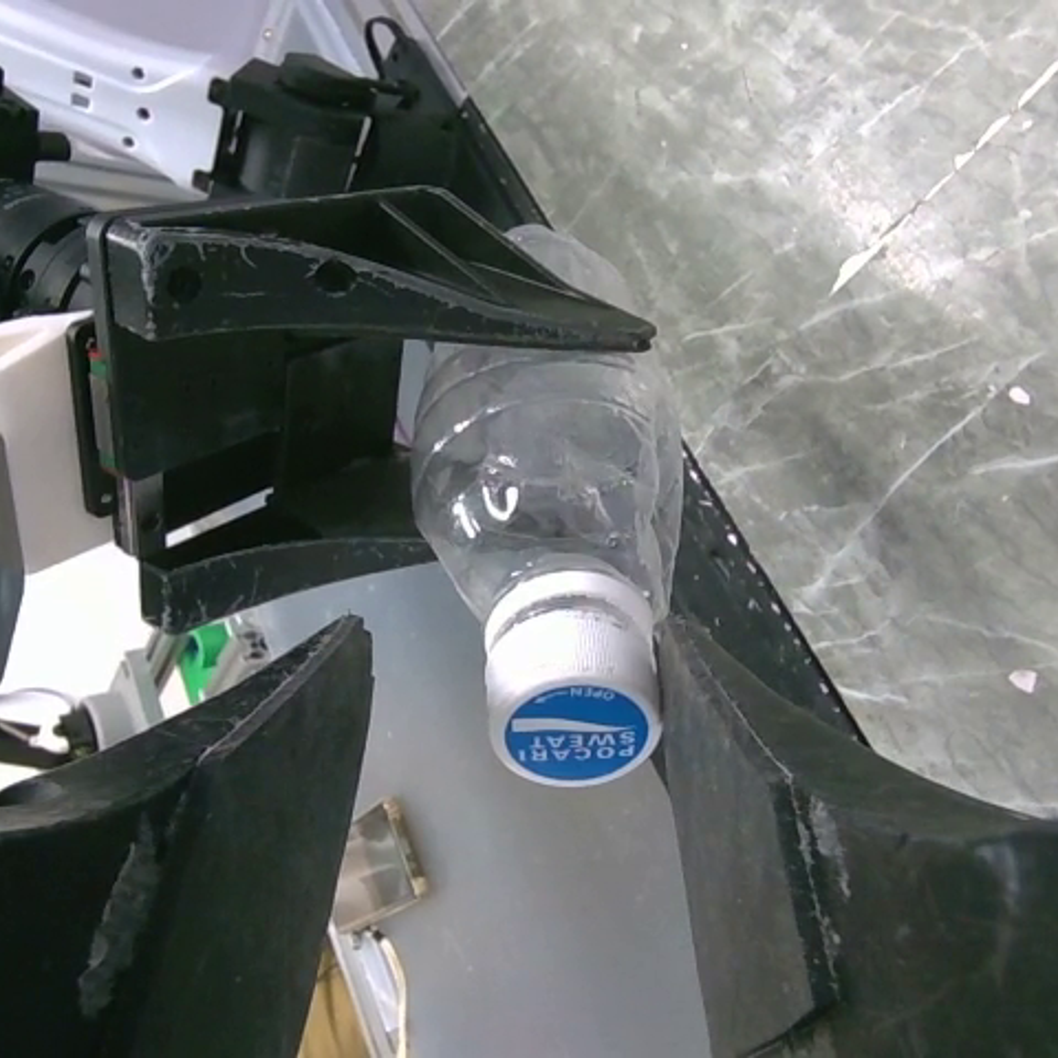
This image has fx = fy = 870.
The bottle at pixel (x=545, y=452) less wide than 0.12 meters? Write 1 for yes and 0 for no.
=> 1
